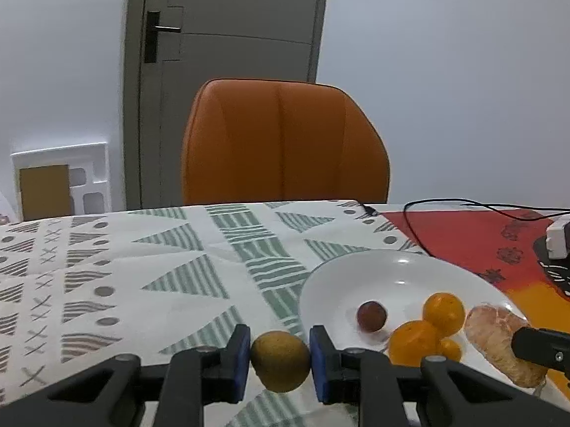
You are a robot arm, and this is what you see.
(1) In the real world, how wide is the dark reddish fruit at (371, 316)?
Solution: approximately 2.6 cm
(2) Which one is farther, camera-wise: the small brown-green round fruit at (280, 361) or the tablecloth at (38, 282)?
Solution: the tablecloth
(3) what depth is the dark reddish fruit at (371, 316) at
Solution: approximately 28.4 cm
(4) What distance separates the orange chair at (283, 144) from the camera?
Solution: approximately 77.0 cm
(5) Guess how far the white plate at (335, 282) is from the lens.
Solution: approximately 31.0 cm
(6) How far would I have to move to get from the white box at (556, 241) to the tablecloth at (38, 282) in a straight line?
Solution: approximately 69.3 cm
